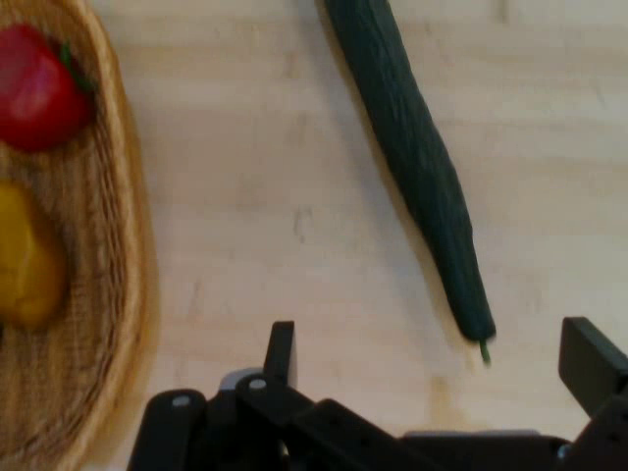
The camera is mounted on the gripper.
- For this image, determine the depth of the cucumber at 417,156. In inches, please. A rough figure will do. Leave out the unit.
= 14
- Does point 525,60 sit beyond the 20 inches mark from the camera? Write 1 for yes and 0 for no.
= 0
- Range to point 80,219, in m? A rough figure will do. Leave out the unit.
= 0.41
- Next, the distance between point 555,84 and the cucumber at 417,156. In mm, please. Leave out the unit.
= 122
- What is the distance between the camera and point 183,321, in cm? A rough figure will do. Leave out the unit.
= 39
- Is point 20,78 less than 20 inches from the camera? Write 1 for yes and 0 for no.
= 1
